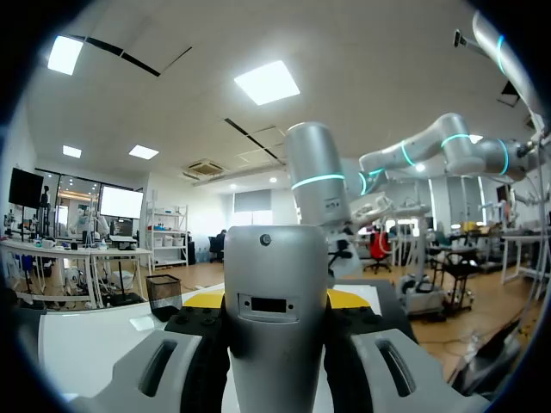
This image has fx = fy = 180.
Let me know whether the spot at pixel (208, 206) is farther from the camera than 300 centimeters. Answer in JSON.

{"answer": true}

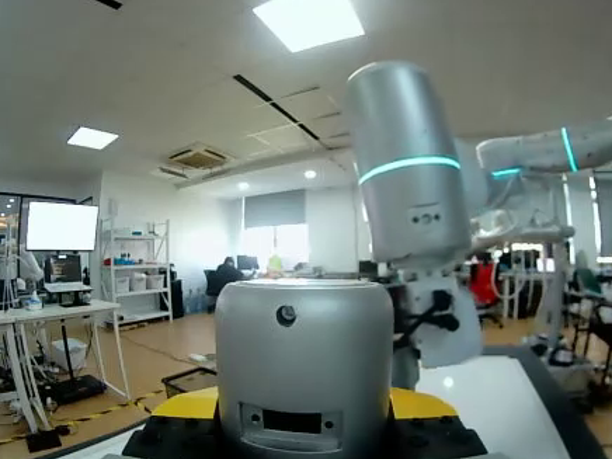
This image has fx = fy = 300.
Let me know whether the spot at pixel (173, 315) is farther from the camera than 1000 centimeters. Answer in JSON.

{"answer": false}

